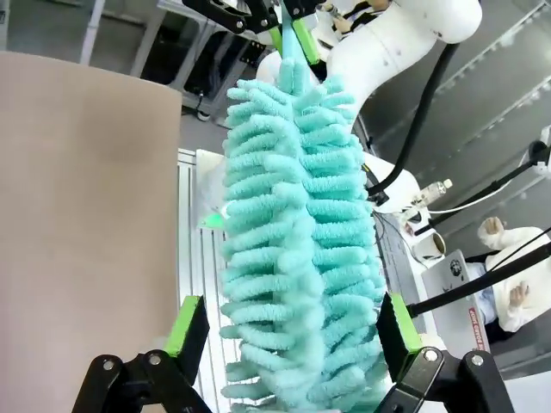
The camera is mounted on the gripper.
* **distance camera to the surface at x=173, y=305 (cm):** 47.4
* **nearer to lens (the surface at x=438, y=112 / the surface at x=300, y=264):** surface at x=300, y=264
* **closer: the surface at x=510, y=82 or the surface at x=34, y=253:** surface at x=34, y=253
* **the surface at x=300, y=231 observed depth (cm):** 12.2
* **camera depth of the surface at x=168, y=292 (cm):** 47.9
* **the surface at x=300, y=231 ↔ the surface at x=300, y=264 distance (cm):** 1.3
